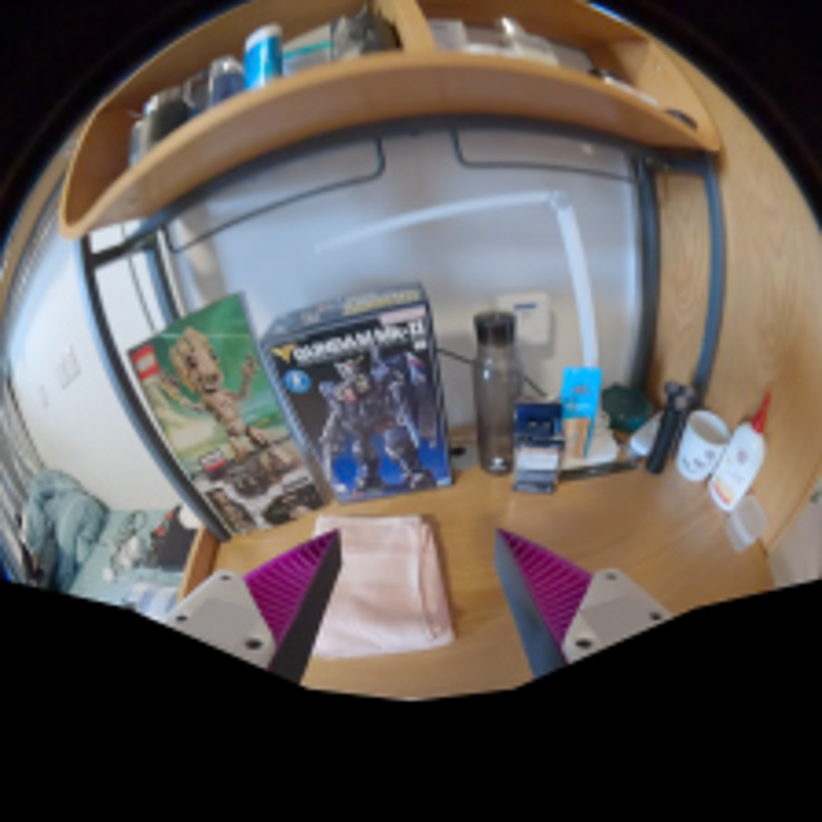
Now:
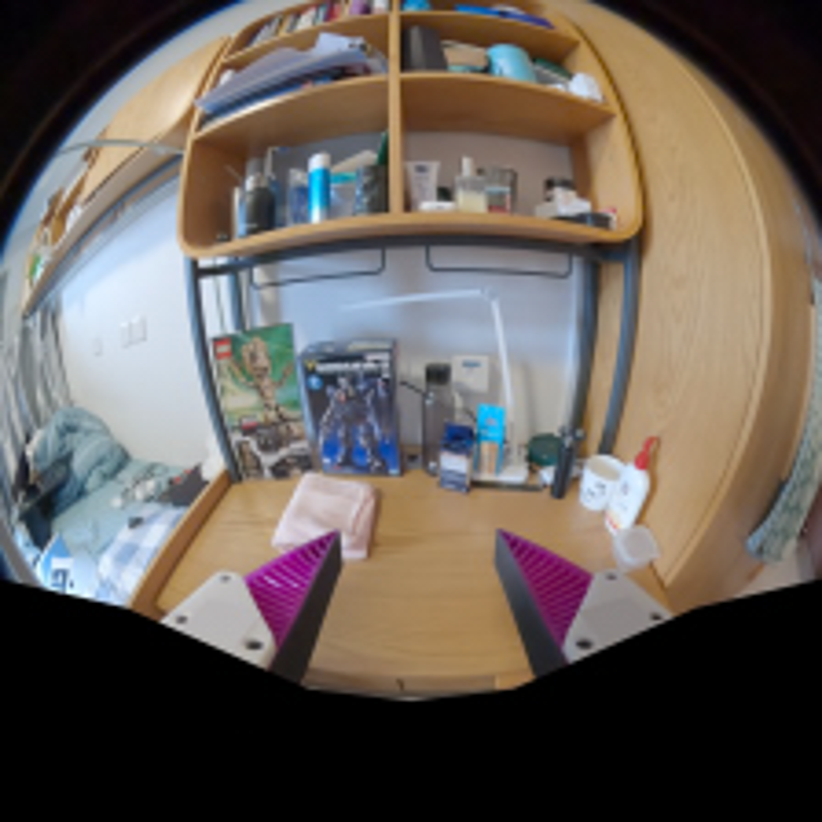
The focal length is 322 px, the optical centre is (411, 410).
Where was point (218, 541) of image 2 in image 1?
hidden
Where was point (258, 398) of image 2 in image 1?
[216, 423]
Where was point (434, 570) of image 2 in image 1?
hidden
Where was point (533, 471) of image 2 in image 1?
[622, 443]
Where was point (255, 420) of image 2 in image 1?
[220, 457]
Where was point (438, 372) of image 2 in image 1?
[495, 328]
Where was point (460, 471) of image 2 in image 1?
[547, 468]
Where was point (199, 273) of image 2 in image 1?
[96, 260]
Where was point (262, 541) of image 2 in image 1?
hidden
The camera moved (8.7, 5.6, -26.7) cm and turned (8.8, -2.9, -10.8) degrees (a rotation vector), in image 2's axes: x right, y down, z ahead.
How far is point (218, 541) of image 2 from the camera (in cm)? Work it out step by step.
Same point in image 1: hidden, so can't triangulate
Depth ≈ 53.7 cm
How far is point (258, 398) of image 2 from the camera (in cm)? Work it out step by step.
Same point in image 1: (216, 423)
Lens distortion: too large to triangulate
Depth ≈ 66.9 cm
